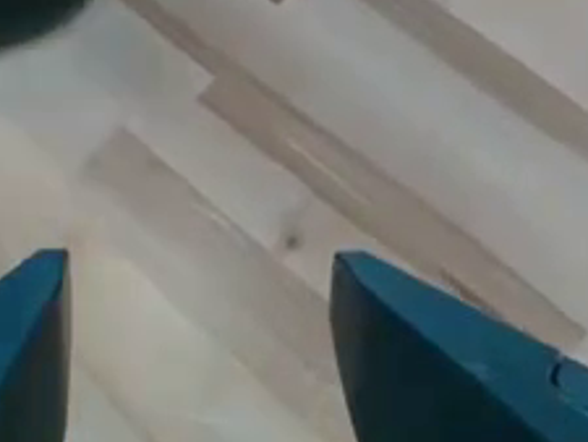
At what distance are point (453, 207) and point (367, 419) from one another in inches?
11.07

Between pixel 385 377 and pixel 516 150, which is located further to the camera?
pixel 516 150

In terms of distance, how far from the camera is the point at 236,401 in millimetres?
365

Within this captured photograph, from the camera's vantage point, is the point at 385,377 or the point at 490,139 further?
the point at 490,139

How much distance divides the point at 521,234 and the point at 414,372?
29.4cm

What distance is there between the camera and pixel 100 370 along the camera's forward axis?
36.6cm

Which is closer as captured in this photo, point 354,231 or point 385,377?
point 385,377

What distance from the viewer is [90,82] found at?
1.257 ft

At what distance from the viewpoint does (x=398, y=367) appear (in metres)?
0.092

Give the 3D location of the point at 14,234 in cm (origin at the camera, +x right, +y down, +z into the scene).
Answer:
(-12.7, 0.6, 37.4)

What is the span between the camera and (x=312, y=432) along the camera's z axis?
1.192 feet

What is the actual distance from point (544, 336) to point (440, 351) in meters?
0.298

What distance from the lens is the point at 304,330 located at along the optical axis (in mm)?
368

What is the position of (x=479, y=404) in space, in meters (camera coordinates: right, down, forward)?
(0.015, 0.015, 0.078)

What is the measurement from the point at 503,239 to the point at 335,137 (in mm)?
80

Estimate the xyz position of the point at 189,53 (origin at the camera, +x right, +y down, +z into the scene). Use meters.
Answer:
(-0.048, -0.077, 0.384)

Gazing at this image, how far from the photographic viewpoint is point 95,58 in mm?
384

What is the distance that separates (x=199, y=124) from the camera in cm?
38.0

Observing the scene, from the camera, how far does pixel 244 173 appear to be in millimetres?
377

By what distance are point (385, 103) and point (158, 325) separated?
0.453 ft
